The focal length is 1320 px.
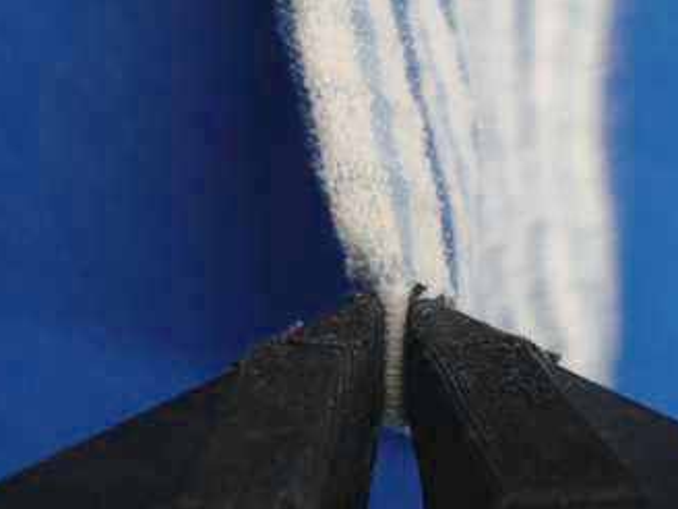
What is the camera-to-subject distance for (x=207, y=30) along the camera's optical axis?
0.300m

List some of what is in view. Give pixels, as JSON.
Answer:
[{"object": "towel", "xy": [453, 27]}]

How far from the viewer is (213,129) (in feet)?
0.972

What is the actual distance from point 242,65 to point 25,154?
0.052m

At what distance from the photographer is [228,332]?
11.34 inches

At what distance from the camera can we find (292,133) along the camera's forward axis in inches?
11.68

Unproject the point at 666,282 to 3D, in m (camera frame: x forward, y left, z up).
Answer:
(0.295, -0.074, -0.006)

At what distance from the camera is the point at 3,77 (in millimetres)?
295

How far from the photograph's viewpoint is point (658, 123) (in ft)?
0.987

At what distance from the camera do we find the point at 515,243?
0.286 m

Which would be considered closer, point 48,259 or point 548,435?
point 548,435

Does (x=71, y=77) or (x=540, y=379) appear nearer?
(x=540, y=379)

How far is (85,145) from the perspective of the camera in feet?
0.962

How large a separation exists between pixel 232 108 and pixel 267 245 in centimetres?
3.2

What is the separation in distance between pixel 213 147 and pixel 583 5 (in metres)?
0.090

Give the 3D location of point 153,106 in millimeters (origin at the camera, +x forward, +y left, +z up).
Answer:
(296, 41, 33)

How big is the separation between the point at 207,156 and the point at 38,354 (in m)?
0.057
